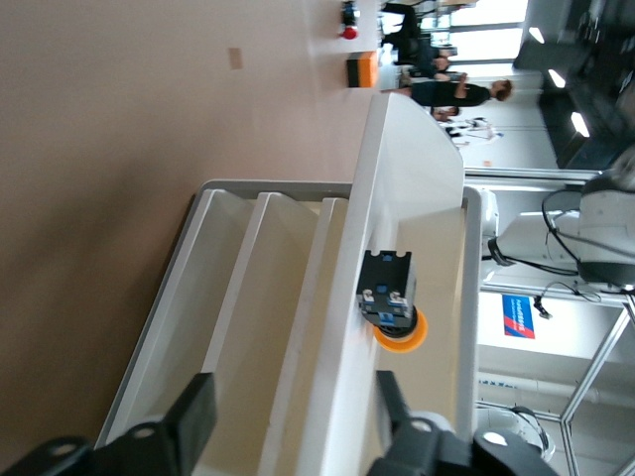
### is point (340,338) further away than 9 centimetres from cam
Yes

### Quick sanity check: point (187,98) more than 67 centimetres out from the camera?
No

### In the actual world, point (62,38) is how far from point (343,62)? Use a full sentence.
Going straight from point (62,38) to point (343,62) covers 79 centimetres.

### quick check: point (62,38) or point (345,285) closer to cam? Use a full sentence.
Between point (62,38) and point (345,285), the one more in the foreground is point (345,285).

### Measure how much further back point (203,210) is relative to point (327,321). Use a full sentence.
In this image, point (203,210) is behind point (327,321) by roughly 20 centimetres.

### Point (343,62) — depth? Use a full sentence.
From the look of it, point (343,62) is 94 centimetres from the camera.

